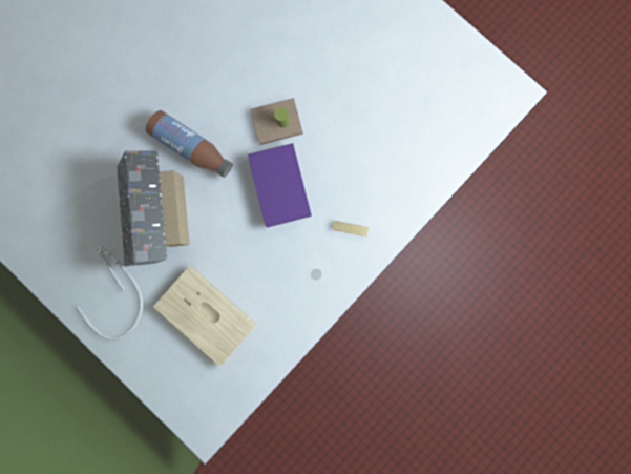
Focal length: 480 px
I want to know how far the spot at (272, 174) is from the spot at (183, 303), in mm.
260 millimetres.

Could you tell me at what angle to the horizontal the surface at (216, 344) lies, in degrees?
0 deg.

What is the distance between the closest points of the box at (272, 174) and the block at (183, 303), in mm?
134 millimetres.

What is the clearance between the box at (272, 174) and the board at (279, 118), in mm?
18 millimetres.

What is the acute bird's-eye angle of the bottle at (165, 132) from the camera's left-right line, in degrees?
34 deg.

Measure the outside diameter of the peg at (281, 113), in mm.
24 millimetres.

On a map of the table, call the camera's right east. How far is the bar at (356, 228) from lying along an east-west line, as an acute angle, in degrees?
11 deg.

